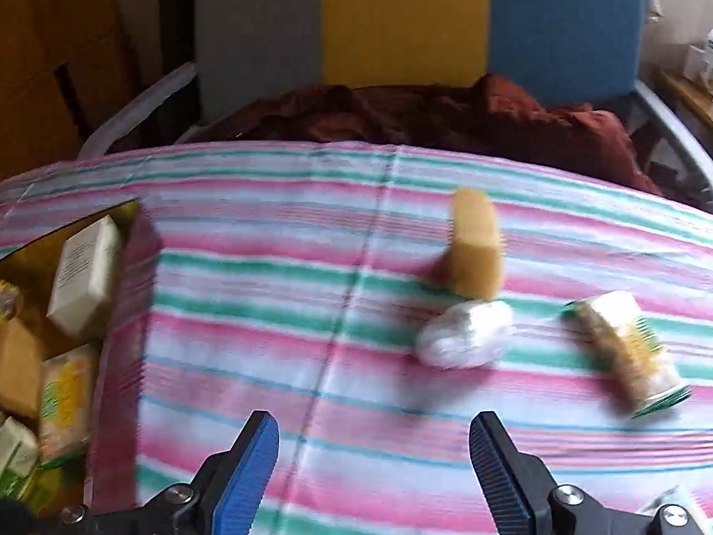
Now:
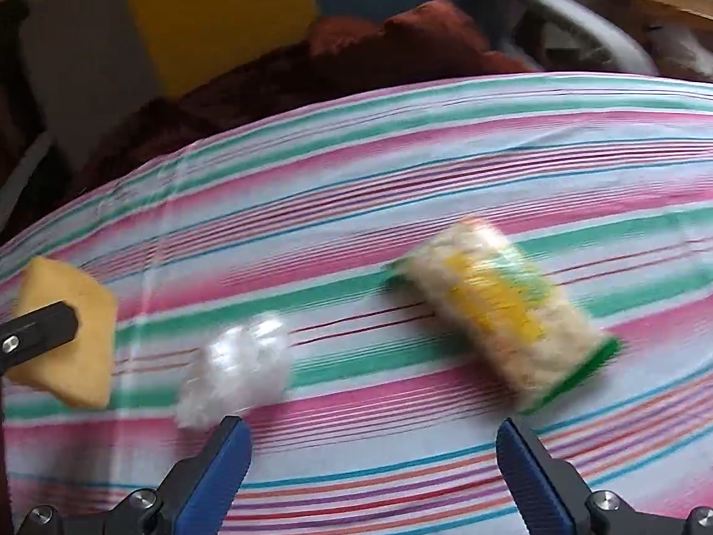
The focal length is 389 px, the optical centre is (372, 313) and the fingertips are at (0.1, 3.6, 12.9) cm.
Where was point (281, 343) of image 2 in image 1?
[509, 330]
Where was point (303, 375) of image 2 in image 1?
[509, 354]
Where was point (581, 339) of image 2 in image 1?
[674, 382]
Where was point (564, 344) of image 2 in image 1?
[665, 381]
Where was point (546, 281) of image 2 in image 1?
[660, 343]
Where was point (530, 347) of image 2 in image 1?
[648, 377]
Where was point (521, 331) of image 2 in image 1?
[645, 365]
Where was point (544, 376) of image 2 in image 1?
[654, 394]
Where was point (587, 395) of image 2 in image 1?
[666, 417]
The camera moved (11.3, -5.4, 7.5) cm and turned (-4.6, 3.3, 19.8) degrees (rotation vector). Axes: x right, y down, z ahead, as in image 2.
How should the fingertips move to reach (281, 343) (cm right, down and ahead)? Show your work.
Same point in image 1: (509, 330)
Lens distortion: small
Without the rotation = (509, 330) rotated by (4.6, -3.3, -19.8) degrees = (478, 256)
Shift in x = 478 - 281 = 197 px
Pixels from centre = 478 - 372 = 106 px
Depth = (focal length · move right - pixels from centre · move ahead) / shift = (389 · 11.3 - 106 · 7.5) / 197 = (4395.7 - 795) / 197 = 3600.7 / 197 = 18.3 cm
Right of the camera = (x - centre x) · depth / focal length = (281 - 372) · 18.3 / 389 = -4.3 cm
Down from the camera = (y - centre y) · depth / focal length = (343 - 313) · 18.3 / 389 = 1.4 cm
From the fingertips = (right, down, depth) - fingertips = (-4.3, 1.4, 18.3) - (0.1, 3.6, 12.9) = (-4.4, -2.2, 5.4) cm
Between the fingers? no
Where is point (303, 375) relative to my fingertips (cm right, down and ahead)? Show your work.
Same point in image 1: (509, 354)
Lens distortion: small
Without the rotation = (509, 354) rotated by (4.6, -3.3, -19.8) degrees = (485, 279)
Shift in x = 485 - 303 = 182 px
Pixels from centre = 485 - 372 = 113 px
Depth = (focal length · move right - pixels from centre · move ahead) / shift = (389 · 11.3 - 113 · 7.5) / 182 = (4395.7 - 847.5) / 182 = 3548.2 / 182 = 19.5 cm
Right of the camera = (x - centre x) · depth / focal length = (303 - 372) · 19.5 / 389 = -3.5 cm
Down from the camera = (y - centre y) · depth / focal length = (375 - 313) · 19.5 / 389 = 3.1 cm
From the fingertips = (right, down, depth) - fingertips = (-3.5, 3.1, 19.5) - (0.1, 3.6, 12.9) = (-3.6, -0.5, 6.6) cm
Between the fingers? no
